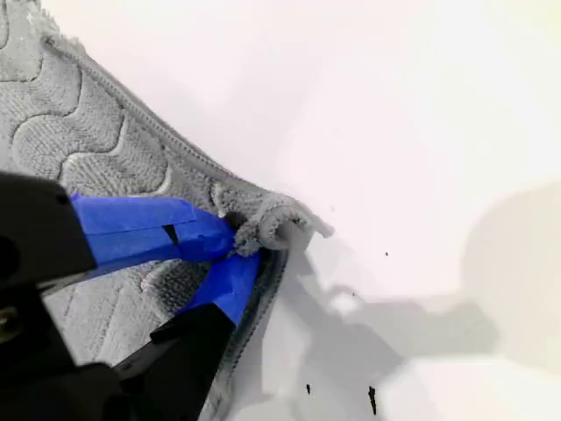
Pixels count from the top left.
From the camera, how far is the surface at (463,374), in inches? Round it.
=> About 4 inches.
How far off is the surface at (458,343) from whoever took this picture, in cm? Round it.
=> About 10 centimetres.
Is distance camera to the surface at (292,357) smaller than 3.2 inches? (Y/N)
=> N.
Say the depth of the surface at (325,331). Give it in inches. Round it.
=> About 5 inches.
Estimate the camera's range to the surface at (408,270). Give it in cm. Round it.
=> About 11 centimetres.
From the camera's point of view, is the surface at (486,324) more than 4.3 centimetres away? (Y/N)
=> Y.
